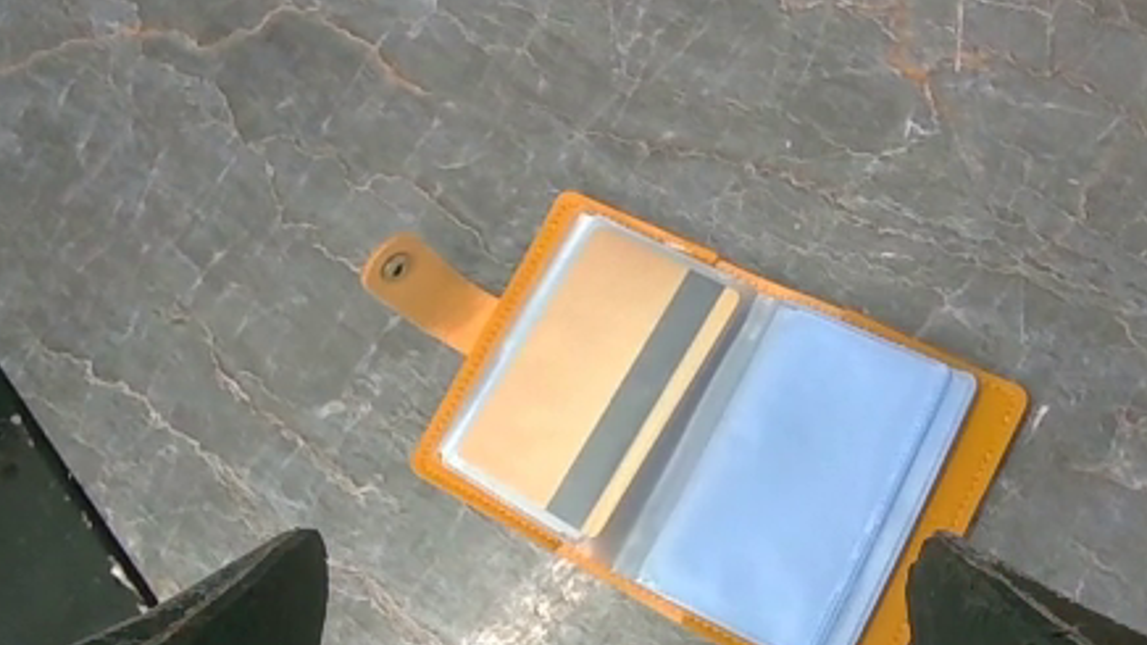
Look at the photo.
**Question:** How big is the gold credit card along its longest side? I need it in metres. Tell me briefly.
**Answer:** Probably 0.088 m.

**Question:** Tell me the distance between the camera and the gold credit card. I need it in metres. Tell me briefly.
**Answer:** About 0.317 m from the camera.

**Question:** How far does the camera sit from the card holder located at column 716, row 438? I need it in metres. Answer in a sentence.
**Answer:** The card holder located at column 716, row 438 sits about 0.302 m away.

